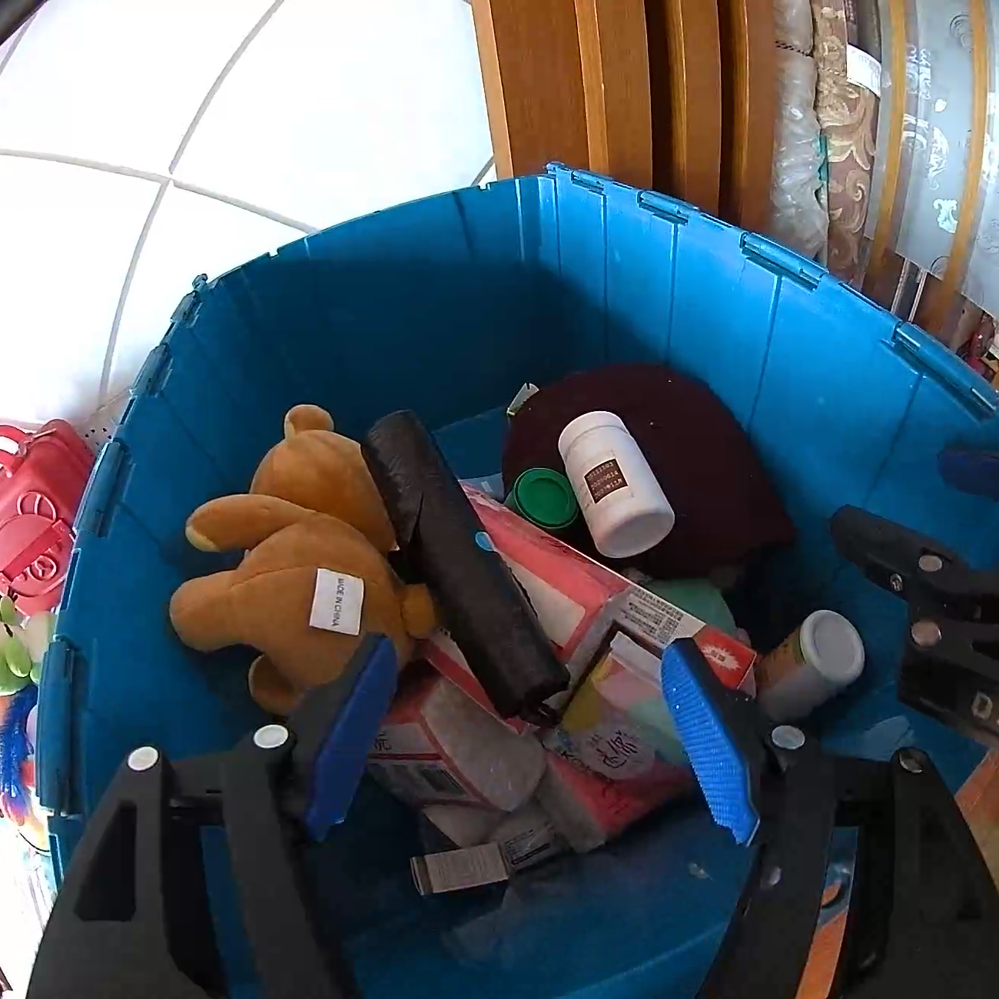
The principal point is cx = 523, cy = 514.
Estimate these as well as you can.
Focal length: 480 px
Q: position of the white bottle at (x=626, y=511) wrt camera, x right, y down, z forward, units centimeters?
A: (5.1, -0.8, 24.3)
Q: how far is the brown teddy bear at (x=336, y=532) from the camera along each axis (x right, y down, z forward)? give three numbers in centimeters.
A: (-8.2, 0.3, 19.2)
